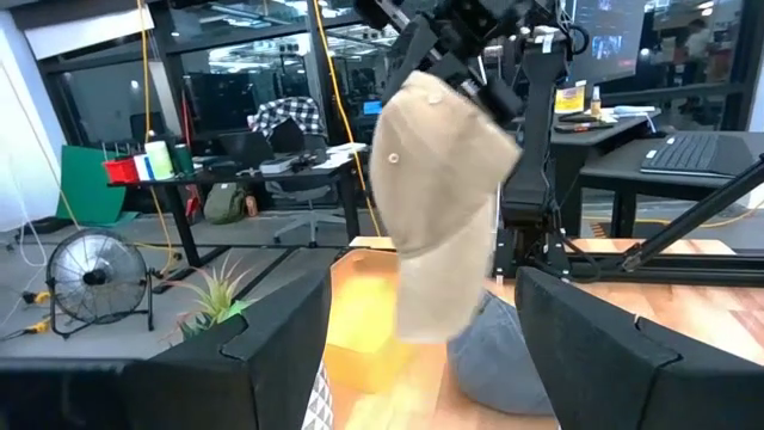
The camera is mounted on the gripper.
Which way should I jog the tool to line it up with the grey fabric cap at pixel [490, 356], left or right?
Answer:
right
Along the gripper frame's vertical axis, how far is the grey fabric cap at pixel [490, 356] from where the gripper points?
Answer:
down by 22.4 centimeters
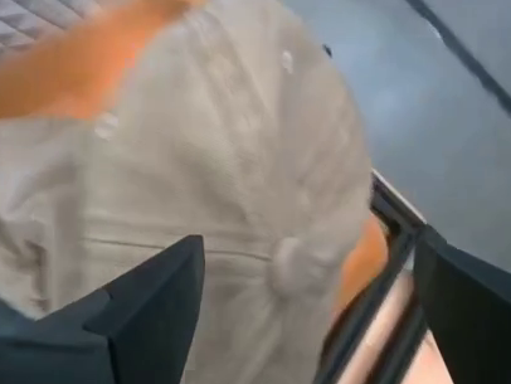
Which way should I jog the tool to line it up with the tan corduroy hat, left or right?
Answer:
left
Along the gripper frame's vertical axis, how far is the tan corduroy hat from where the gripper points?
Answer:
up by 1.9 centimeters
